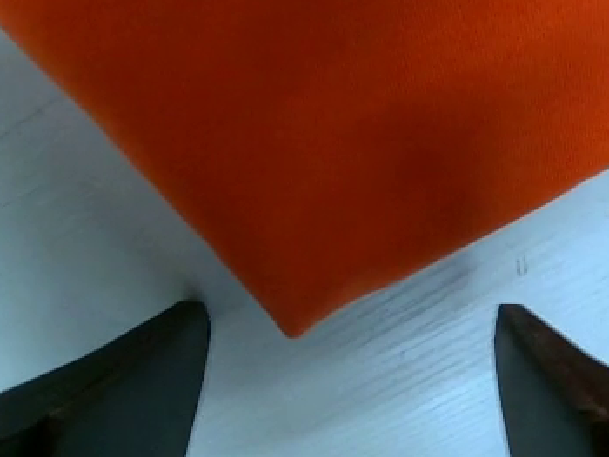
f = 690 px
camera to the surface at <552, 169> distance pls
125 millimetres
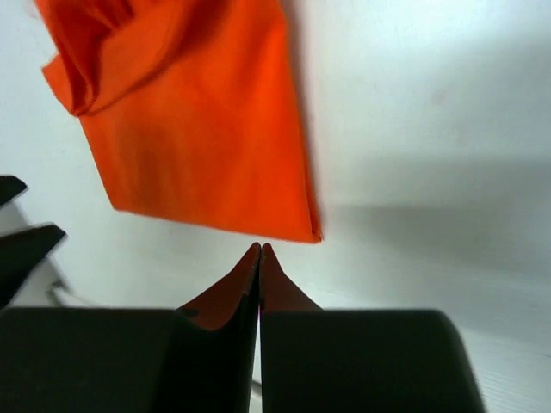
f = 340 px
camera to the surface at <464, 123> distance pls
143 millimetres
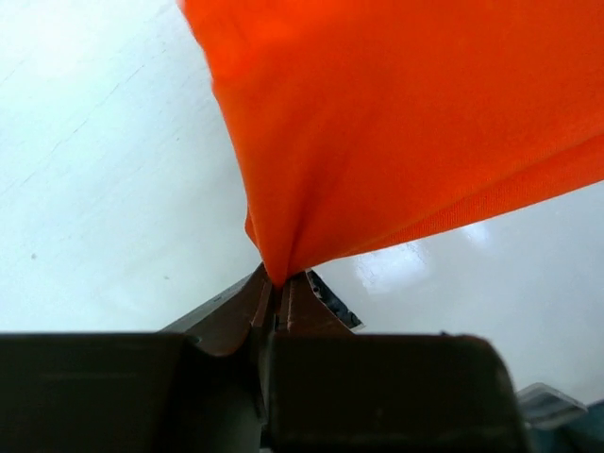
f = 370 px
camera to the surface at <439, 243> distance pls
336 millimetres
